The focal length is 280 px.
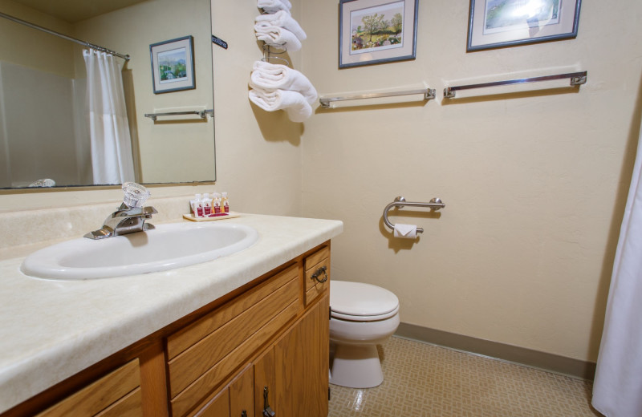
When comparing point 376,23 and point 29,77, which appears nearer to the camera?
point 29,77

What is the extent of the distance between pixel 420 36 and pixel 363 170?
0.75 metres

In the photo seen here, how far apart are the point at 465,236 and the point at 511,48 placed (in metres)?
0.94

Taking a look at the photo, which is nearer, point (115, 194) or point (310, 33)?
point (115, 194)

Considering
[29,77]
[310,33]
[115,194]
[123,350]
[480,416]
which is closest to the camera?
[123,350]

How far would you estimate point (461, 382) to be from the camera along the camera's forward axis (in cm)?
134

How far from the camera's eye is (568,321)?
4.47ft

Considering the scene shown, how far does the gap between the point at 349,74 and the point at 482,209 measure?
106cm

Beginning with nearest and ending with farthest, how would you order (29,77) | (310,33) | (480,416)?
(29,77) < (480,416) < (310,33)

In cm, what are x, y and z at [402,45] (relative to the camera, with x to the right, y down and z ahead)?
(44, -88, 149)

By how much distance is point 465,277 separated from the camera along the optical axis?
1.52m

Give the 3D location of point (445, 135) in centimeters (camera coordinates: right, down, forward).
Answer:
(66, -39, 146)

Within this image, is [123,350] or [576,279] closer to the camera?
[123,350]

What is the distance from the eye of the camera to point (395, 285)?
167 centimetres

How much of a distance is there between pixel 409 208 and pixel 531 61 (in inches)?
34.9

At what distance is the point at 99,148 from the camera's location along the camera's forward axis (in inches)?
30.5

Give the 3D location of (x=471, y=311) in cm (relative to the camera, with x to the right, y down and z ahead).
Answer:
(83, 57, 153)

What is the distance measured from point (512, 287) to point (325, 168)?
1.20 metres

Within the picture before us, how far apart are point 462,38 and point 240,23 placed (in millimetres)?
1076

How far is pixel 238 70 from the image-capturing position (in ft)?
4.01

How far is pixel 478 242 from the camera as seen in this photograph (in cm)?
147

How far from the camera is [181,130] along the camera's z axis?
101cm

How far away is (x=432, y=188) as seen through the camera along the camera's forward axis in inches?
59.9
